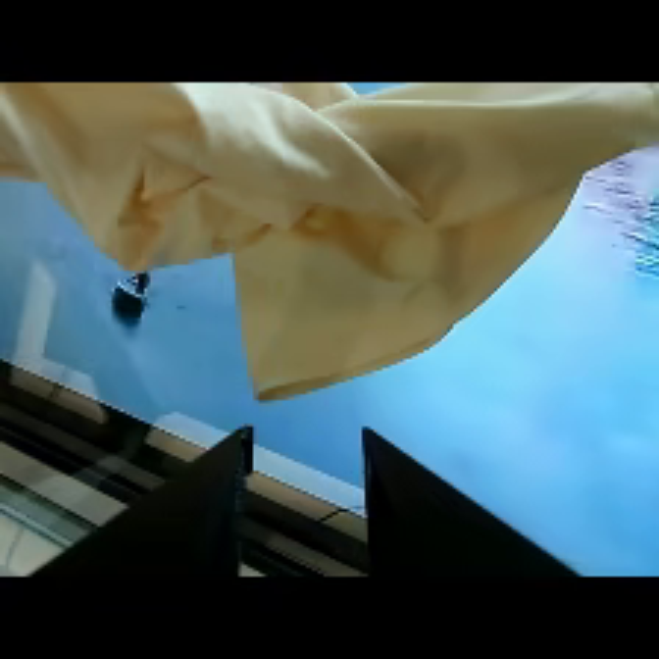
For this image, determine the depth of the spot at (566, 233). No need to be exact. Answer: The z-distance from the camera to the spot at (566, 233) is 374 mm.
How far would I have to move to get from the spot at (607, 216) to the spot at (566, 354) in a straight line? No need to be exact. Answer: The vector from the spot at (607, 216) to the spot at (566, 354) has a length of 77 mm.
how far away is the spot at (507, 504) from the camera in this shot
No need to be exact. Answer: The photo places the spot at (507, 504) at a depth of 392 mm.
